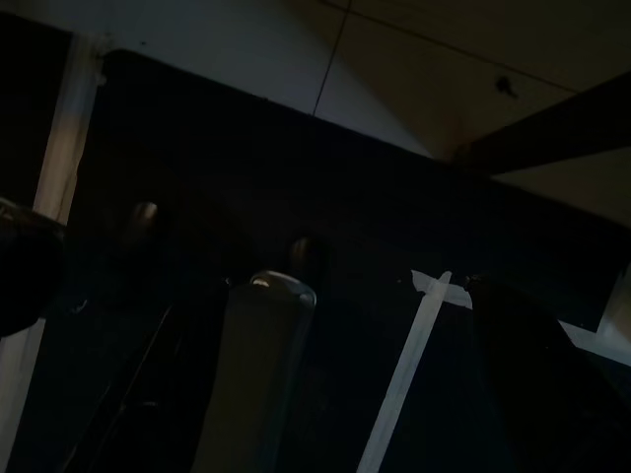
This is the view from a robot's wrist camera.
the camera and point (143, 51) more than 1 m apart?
Nope.

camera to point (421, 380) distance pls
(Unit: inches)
About 26.7 in from the camera.

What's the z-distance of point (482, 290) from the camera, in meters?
It's about 0.114 m away.

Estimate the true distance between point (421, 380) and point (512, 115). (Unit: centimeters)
~46.8 cm

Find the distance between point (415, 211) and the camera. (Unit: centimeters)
The camera is 66.0 cm from point (415, 211).

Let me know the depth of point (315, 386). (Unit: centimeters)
Its depth is about 67.4 cm.

